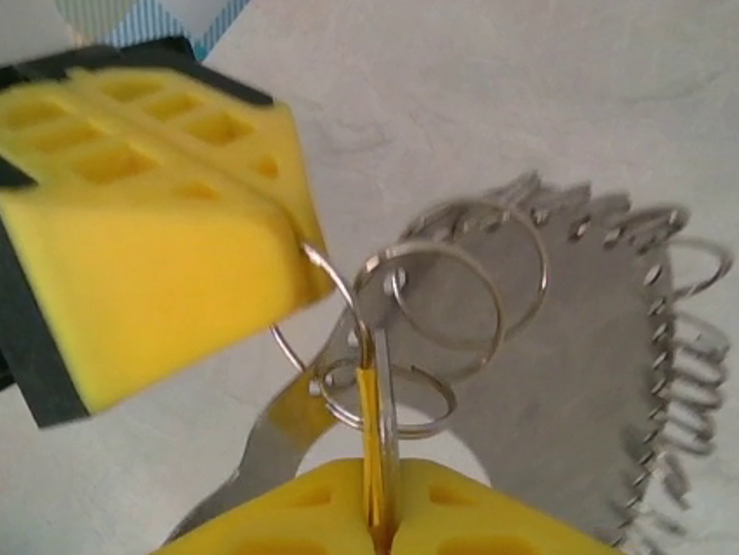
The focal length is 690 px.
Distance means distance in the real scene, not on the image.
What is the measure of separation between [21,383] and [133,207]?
4.9 cm

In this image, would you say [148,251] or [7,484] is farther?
[7,484]

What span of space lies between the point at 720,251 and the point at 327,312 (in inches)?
10.39

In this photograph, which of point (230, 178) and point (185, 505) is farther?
point (185, 505)

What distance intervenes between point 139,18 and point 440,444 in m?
0.61

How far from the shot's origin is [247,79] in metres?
0.70

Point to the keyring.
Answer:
(498,305)

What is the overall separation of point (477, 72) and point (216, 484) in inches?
14.57

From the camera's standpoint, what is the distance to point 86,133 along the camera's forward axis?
4.25 inches

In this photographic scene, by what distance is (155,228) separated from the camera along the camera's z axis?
0.287 feet

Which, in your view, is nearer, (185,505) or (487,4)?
(185,505)

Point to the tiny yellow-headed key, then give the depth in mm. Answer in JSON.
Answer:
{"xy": [379, 416], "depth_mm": 82}

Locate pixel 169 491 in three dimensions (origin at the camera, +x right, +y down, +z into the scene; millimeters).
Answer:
(-147, 157, 508)

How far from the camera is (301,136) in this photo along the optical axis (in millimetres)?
614

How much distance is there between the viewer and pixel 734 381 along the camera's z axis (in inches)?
13.80

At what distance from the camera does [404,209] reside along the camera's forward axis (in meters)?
0.51

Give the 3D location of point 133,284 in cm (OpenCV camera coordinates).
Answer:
(-3.1, 0.1, 9.1)

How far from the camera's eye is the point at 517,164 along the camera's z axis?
48.1 centimetres

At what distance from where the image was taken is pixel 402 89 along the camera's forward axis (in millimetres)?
575
